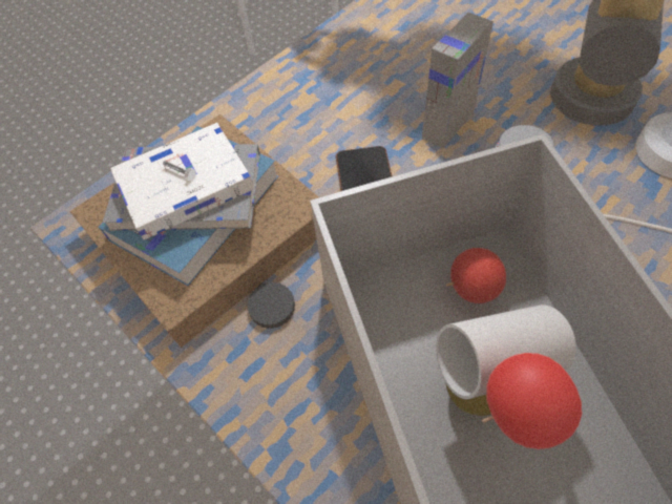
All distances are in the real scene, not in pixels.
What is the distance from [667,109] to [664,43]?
0.16 meters

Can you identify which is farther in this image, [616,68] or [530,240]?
[616,68]

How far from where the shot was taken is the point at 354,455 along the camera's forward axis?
55.9 centimetres

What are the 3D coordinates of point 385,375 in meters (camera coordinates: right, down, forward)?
(0.057, 0.142, 0.599)

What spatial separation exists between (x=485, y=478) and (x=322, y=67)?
2.210 ft

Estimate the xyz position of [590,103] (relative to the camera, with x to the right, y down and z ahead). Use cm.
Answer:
(37.1, -21.6, 76.0)

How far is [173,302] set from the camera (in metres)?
0.61

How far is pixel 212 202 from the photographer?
608 millimetres

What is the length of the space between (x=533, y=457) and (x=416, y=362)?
6.08 inches

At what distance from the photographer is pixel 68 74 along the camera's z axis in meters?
2.30

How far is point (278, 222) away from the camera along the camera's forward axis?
26.10 inches

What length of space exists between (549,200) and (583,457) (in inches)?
10.73

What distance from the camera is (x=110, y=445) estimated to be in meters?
1.45

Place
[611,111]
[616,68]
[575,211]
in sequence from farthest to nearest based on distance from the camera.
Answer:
1. [611,111]
2. [616,68]
3. [575,211]

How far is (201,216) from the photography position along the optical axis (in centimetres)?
61.1

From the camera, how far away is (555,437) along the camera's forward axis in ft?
1.29

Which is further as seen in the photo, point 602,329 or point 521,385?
point 602,329
